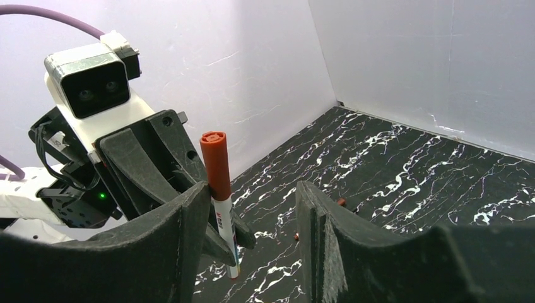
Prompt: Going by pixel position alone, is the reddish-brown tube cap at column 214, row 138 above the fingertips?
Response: yes

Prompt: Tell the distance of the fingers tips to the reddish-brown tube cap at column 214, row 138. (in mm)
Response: roughly 37 mm

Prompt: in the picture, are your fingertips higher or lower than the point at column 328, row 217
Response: higher

